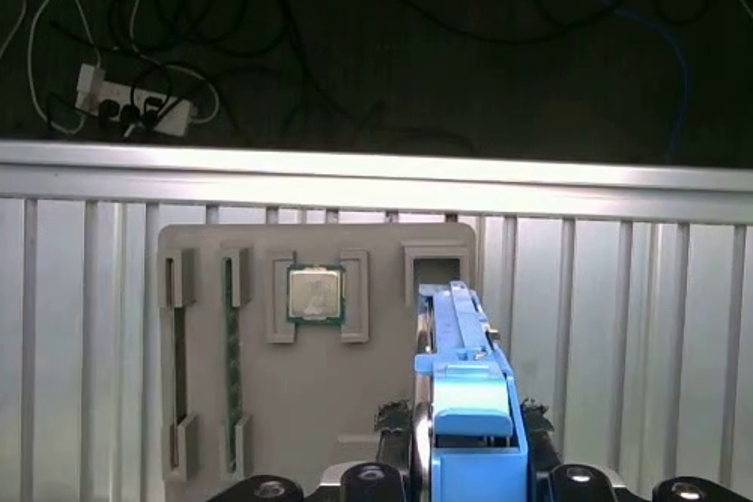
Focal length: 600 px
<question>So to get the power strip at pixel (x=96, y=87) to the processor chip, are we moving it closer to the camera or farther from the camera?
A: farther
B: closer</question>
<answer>B</answer>
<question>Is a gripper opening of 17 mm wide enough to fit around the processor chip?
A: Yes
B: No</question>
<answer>B</answer>
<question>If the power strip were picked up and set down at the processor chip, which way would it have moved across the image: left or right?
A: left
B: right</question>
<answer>B</answer>
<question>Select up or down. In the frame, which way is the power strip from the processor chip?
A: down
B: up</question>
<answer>B</answer>
